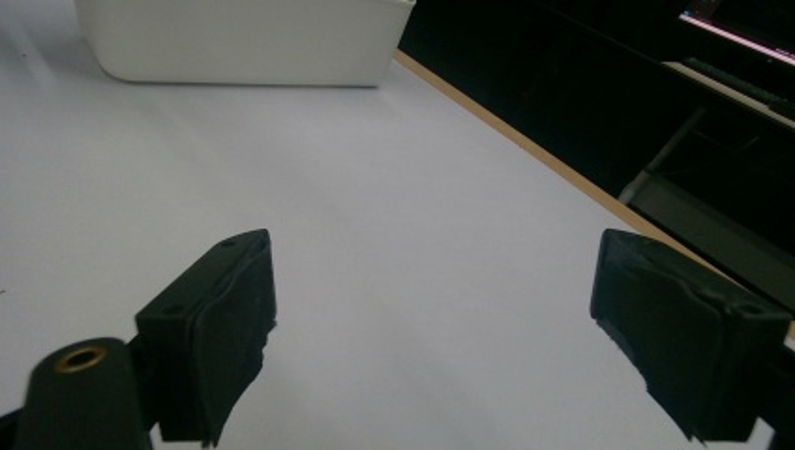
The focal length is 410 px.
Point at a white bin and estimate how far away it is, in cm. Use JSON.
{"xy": [173, 42], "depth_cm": 29.5}
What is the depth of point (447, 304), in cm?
23.9
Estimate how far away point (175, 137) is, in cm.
27.0
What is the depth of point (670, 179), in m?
1.58
